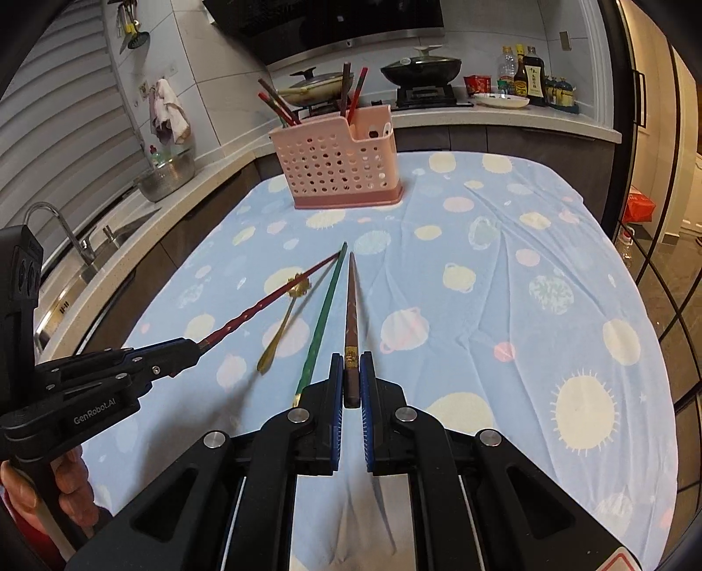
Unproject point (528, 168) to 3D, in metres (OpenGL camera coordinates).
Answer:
(0.334, 0.242, -0.396)

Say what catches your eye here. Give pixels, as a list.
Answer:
- brown chopstick (351,308)

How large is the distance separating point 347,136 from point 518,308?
29.8 centimetres

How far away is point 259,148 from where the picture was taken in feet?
2.73

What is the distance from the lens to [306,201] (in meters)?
0.43

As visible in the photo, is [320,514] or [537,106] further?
[537,106]

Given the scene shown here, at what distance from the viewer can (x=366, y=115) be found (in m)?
0.34

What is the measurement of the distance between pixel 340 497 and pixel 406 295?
0.600ft

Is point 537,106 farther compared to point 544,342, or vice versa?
point 537,106

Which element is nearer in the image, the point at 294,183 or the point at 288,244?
the point at 288,244

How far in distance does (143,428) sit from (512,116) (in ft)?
3.36

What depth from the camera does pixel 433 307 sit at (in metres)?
0.24

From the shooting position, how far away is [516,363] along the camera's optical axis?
17.9 centimetres

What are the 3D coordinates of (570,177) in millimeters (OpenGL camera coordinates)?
(732, 396, -631)

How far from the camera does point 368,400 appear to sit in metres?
0.09

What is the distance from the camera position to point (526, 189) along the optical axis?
1.166 ft

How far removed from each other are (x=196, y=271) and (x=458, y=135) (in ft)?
2.56

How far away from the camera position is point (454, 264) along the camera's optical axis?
0.27 meters
